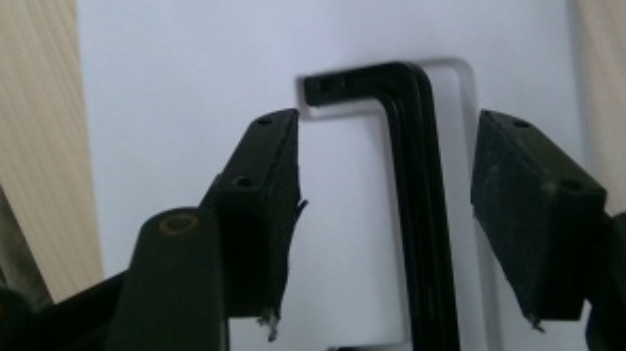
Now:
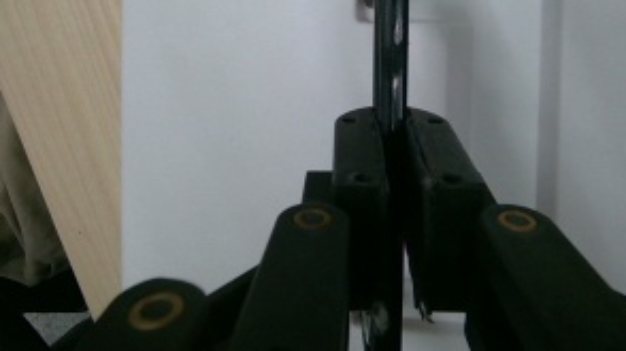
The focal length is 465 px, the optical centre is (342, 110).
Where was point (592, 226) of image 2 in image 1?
hidden
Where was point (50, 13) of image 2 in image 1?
[38, 91]
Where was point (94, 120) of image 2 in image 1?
[85, 191]
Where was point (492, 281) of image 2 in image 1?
on the gripper
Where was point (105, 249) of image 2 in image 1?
hidden
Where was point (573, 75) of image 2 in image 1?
hidden
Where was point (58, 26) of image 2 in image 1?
[46, 103]
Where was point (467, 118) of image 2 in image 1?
hidden
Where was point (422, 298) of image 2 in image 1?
on the gripper
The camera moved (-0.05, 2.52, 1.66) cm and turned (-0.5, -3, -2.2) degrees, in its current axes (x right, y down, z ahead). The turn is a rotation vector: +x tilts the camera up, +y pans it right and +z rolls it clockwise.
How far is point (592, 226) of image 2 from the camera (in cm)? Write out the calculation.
Same point in image 1: hidden, so can't triangulate
Estimated depth ≈ 15.6 cm
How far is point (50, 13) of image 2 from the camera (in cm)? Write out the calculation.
Same point in image 1: (38, 91)
Lens distortion: small
Without the rotation = (38, 91) rotated by (0.5, 3, 2.2) degrees = (72, 77)
Shift in y = 77 - 13 = 64 px
Pixels from centre = 77 - 110 = -33 px
Depth = (focal length × move down - pixels from centre × move ahead) / shift = (465 × 2.52 - (-33) × 1.66) / 64 = (1171.8 - (-54.78)) / 64 = 1226.58 / 64 = 19.2 cm
